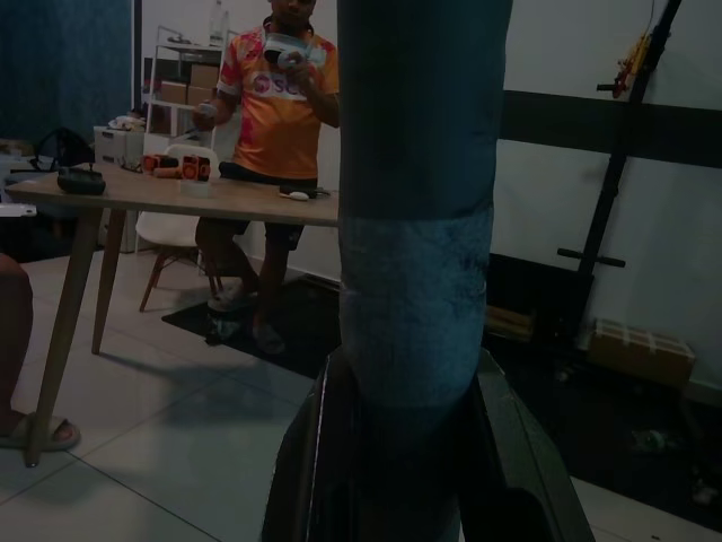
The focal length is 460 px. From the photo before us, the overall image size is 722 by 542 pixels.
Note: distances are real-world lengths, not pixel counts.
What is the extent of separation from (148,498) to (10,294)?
22.40 inches

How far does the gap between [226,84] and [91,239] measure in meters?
0.812

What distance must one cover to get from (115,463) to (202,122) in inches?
40.02

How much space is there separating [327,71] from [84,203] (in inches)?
37.71

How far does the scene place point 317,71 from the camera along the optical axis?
1601 mm

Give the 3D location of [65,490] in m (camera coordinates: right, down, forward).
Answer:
(-0.686, 0.505, 1.046)

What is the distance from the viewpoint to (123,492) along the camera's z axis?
106.0cm

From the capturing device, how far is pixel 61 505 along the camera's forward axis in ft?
3.313

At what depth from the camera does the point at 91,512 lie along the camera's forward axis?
1.002 meters

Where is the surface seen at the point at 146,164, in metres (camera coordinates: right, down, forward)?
(-0.686, -0.330, 1.422)

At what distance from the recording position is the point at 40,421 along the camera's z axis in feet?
3.577

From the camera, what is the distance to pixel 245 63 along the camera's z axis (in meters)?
1.565

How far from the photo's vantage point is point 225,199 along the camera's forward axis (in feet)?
3.981

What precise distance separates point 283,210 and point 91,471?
786mm

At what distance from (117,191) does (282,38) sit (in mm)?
783

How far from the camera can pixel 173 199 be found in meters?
1.107

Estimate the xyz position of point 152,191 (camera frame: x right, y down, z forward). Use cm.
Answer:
(-54.5, -20.1, 116.7)

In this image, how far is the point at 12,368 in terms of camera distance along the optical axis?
1104 millimetres
